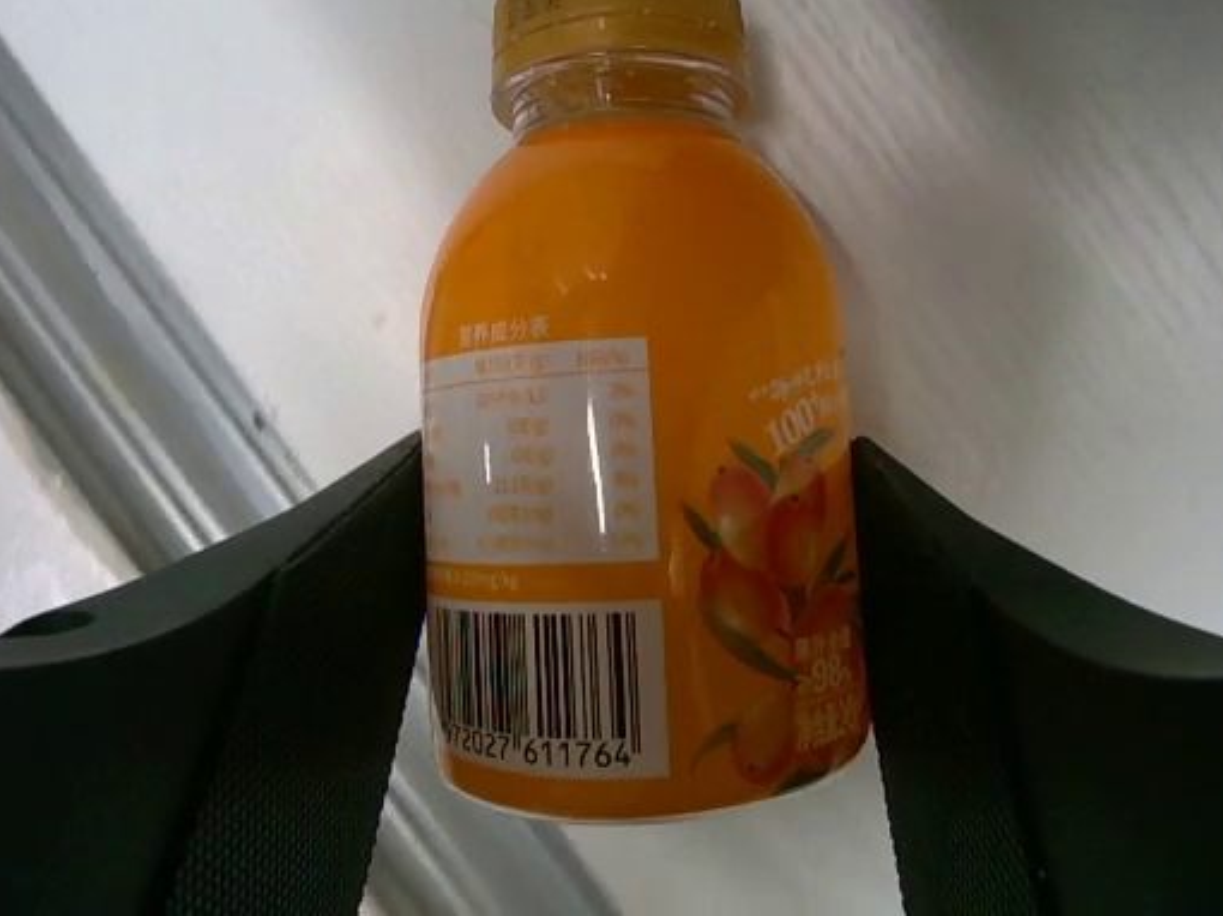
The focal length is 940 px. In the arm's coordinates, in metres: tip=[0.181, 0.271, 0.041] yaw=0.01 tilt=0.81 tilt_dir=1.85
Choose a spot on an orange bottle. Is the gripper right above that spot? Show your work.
Orange bottle: pixel (643, 569)
Going straight down, the gripper lands at: (693, 426)
Gap right in the image ≈ 0.014 m (as if seen from straight overhead; perspective puts the point's pixel left of the landing spot)
Gap up in the image ≈ -0.001 m
Image right, in the arm's axes = (cos(yaw), sin(yaw)) = (cos(0.01), sin(0.01)) = (1.000, 0.010)
Image up, in the arm's axes = (-sin(yaw), cos(yaw)) = (-0.010, 1.000)
Move = gap right × image right + gap up × image up = 0.014 × (1.000, 0.010) + (-0.001) × (-0.010, 1.000) = (0.014, -0.001) m
Target = tip + move = (0.181, 0.271) + (0.014, -0.001) = (0.195, 0.270) m
Length of the move = √(0.014² + (-0.001)²) = 0.014 m
Lined up (within 0.02 m)? 0.014 < 0.02, so yes
